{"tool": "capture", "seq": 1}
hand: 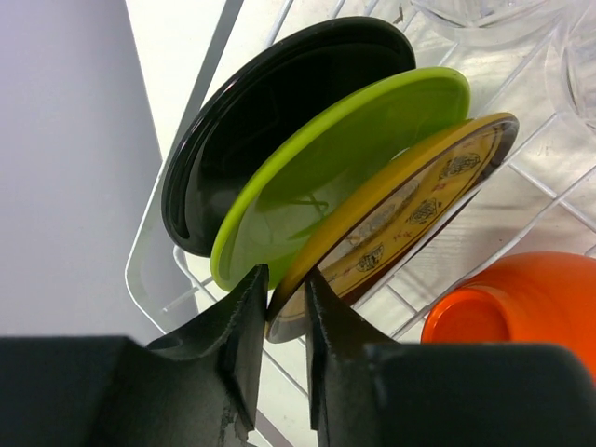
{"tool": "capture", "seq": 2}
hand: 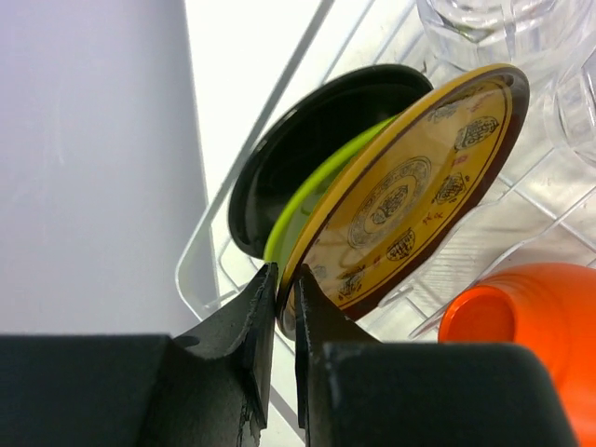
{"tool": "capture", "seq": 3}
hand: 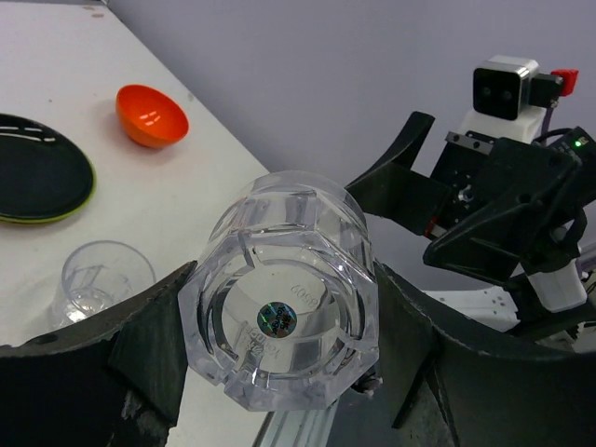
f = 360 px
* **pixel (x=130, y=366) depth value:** 8 cm
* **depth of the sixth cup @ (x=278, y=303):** 12 cm
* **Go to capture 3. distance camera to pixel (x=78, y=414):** 6 cm
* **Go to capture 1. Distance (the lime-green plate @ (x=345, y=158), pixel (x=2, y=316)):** 30 cm
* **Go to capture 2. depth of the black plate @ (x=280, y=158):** 19 cm
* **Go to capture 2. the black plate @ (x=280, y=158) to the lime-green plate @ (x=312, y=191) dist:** 3 cm
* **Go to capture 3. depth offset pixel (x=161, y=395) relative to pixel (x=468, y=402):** 3 cm
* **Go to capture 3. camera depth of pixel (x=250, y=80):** 74 cm
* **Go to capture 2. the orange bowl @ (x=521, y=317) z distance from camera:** 16 cm
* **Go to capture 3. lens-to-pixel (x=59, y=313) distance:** 37 cm
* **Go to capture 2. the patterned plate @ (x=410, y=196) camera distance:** 18 cm
